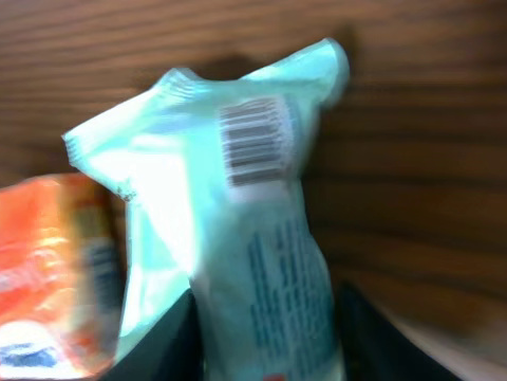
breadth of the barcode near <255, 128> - 0.6 in
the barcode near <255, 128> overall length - 0.8 in
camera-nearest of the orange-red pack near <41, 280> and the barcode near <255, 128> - The barcode
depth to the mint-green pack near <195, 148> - 3.1 in
